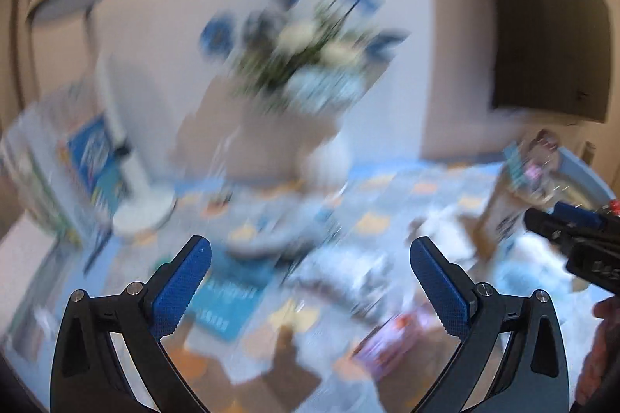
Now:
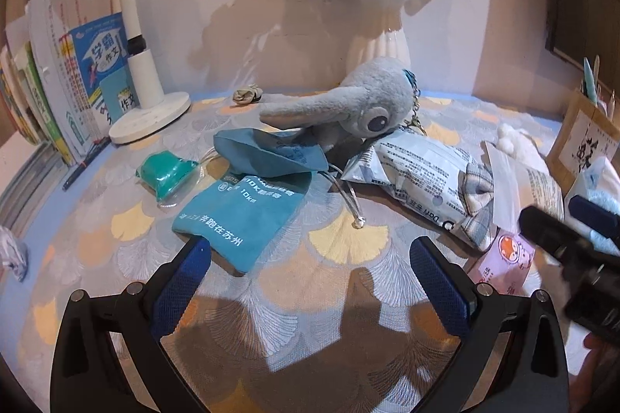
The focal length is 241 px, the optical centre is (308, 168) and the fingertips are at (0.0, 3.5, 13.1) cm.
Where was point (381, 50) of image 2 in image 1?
[322, 157]
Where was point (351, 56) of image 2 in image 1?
[299, 159]
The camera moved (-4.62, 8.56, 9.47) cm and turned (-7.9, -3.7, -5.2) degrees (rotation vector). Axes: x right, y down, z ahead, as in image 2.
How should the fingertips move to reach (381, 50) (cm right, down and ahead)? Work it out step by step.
Same point in image 1: (322, 157)
Lens distortion: too large to triangulate
Depth ≈ 26.5 cm
Right of the camera ≈ 9.2 cm
Down from the camera ≈ -14.9 cm
Offset = (right, down, depth) - fingertips = (9.2, -14.9, 26.5) - (0.0, 3.5, 13.1) = (9.2, -18.4, 13.4) cm
Between the fingers? no
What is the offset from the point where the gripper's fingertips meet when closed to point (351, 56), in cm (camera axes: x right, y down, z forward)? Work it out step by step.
Same point in image 1: (299, 159)
Lens distortion: too large to triangulate
Depth ≈ 29.6 cm
Right of the camera ≈ 5.8 cm
Down from the camera ≈ -15.1 cm
Offset = (right, down, depth) - fingertips = (5.8, -15.1, 29.6) - (0.0, 3.5, 13.1) = (5.8, -18.6, 16.5) cm
Between the fingers? no
